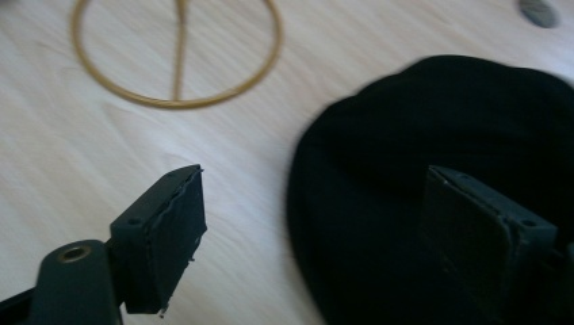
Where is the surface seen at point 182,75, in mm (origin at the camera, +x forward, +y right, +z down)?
(216, -77, -64)

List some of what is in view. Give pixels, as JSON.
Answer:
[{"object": "small grey disc", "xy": [539, 12]}, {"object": "black cap", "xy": [439, 115]}]

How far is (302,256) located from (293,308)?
2.9cm

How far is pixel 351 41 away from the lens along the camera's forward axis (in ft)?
0.84

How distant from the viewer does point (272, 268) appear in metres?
0.17

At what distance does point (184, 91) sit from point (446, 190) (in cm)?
18.4

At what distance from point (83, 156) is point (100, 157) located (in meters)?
0.01

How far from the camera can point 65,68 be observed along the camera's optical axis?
0.667ft

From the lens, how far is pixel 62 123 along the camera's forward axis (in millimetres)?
188

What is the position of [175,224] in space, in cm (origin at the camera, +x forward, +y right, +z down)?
(7.6, -2.9, 1.6)

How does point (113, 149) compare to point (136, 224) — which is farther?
point (113, 149)

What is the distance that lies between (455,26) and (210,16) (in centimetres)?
23.4

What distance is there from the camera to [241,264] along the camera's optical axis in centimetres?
17.2

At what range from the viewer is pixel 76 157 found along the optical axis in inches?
7.12

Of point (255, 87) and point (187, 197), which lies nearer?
point (187, 197)

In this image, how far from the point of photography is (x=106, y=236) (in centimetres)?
16.6

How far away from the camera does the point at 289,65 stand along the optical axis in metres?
0.23

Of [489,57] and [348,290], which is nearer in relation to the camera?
[348,290]
